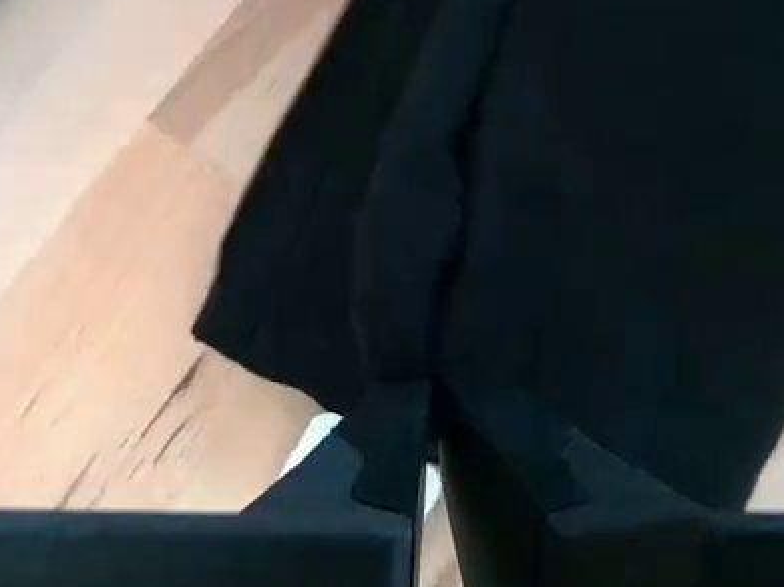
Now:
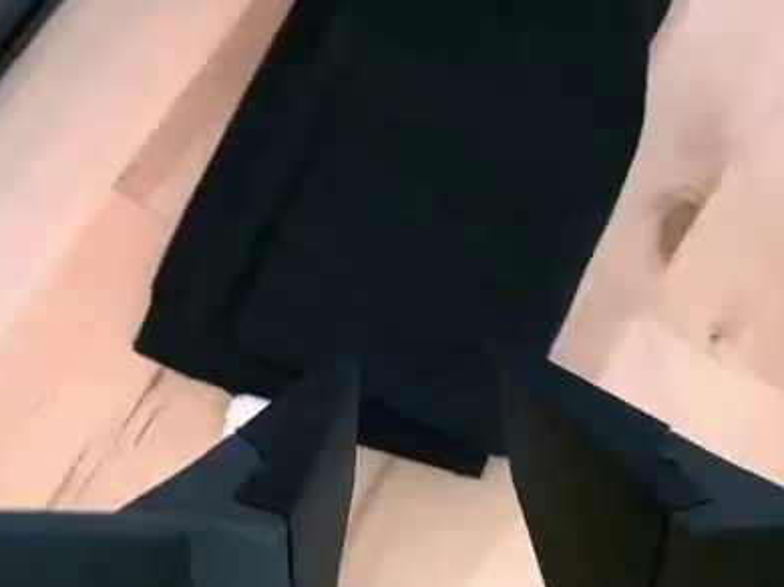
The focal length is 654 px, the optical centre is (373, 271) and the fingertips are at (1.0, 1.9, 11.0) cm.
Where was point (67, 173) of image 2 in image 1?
[90, 93]
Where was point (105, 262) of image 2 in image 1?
[134, 215]
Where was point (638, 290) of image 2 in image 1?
out of view
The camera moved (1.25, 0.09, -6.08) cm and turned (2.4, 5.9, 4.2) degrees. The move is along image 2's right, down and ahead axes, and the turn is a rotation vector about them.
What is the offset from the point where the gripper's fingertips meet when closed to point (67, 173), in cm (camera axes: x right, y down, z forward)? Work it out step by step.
Same point in image 1: (90, 93)
Lens distortion: small
Without the rotation = (90, 93) rotated by (-2.4, -5.9, -4.2) degrees = (-3, 138)
Shift in x = -3 - 67 = -70 px
Pixels from centre = -3 - 373 = -376 px
Depth = (focal length * move right - pixels from centre * move ahead) / shift = (654 * 1.25 - (-376) * (-6.08)) / (-70) = (817.5 - 2286.08) / (-70) = -1468.58 / (-70) = 21.0 cm
Right of the camera = (x - centre x) * depth / focal length = (67 - 373) * 21.0 / 654 = -9.8 cm
Down from the camera = (y - centre y) * depth / focal length = (173 - 271) * 21.0 / 654 = -3.1 cm
Offset = (right, down, depth) - fingertips = (-9.8, -3.1, 21.0) - (1.0, 1.9, 11.0) = (-10.8, -5.0, 10.0) cm
Would the fingertips close on that exact spot? no
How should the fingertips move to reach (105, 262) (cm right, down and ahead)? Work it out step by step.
Same point in image 1: (134, 215)
Lens distortion: small
Without the rotation = (134, 215) rotated by (-2.4, -5.9, -4.2) degrees = (52, 262)
Shift in x = 52 - 105 = -53 px
Pixels from centre = 52 - 373 = -321 px
Depth = (focal length * move right - pixels from centre * move ahead) / shift = (654 * 1.25 - (-321) * (-6.08)) / (-53) = (817.5 - 1951.68) / (-53) = -1134.18 / (-53) = 21.4 cm
Right of the camera = (x - centre x) * depth / focal length = (105 - 373) * 21.4 / 654 = -8.8 cm
Down from the camera = (y - centre y) * depth / focal length = (262 - 271) * 21.4 / 654 = -0.3 cm
Offset = (right, down, depth) - fingertips = (-8.8, -0.3, 21.4) - (1.0, 1.9, 11.0) = (-9.8, -2.2, 10.4) cm
Would the fingertips close on that exact spot? no
